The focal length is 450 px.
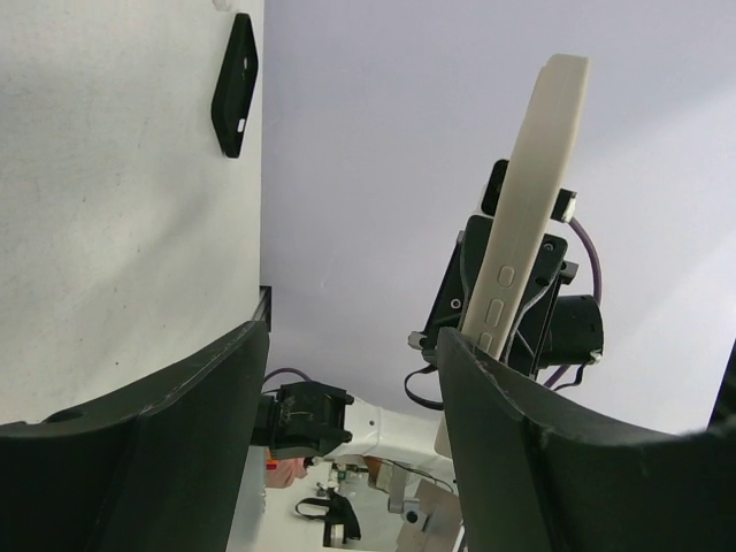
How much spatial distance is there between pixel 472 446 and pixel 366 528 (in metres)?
3.174

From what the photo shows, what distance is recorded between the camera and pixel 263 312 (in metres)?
0.795

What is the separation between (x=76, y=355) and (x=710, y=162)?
933 millimetres

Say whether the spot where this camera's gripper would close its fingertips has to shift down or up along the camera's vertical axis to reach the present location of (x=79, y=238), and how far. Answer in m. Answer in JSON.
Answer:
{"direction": "up", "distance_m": 0.040}

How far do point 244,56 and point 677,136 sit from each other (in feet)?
2.270

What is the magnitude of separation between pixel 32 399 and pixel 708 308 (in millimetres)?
1041

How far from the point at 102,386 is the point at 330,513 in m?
2.801

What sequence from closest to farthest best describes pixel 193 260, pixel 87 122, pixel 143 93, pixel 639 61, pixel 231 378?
pixel 231 378 → pixel 87 122 → pixel 143 93 → pixel 193 260 → pixel 639 61

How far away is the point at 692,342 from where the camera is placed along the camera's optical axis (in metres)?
0.883

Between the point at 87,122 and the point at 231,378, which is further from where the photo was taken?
the point at 87,122

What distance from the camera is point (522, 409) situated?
0.261 feet

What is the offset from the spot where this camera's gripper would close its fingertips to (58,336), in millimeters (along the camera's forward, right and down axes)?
(76, -150, 11)

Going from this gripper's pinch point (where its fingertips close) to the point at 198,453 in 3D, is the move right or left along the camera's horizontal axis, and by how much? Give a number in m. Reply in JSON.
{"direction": "left", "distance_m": 0.030}

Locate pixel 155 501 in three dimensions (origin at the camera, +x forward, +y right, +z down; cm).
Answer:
(7.5, -3.5, 3.7)

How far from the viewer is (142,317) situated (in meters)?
0.319

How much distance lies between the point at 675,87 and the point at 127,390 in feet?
2.895

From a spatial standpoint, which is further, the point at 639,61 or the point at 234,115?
the point at 639,61

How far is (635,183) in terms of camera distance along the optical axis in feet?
2.503

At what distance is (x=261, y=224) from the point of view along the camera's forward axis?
0.767 m

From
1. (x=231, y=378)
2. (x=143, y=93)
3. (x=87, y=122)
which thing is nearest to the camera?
(x=231, y=378)

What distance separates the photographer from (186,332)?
41.5cm

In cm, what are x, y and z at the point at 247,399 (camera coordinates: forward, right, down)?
(12.9, -3.4, 3.4)

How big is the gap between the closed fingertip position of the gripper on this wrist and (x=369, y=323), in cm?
69.6

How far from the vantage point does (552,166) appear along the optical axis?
0.125m

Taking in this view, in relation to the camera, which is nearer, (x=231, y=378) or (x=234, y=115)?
(x=231, y=378)

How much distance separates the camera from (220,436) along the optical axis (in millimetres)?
106

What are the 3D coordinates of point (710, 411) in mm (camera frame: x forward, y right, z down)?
(946, 729, 275)
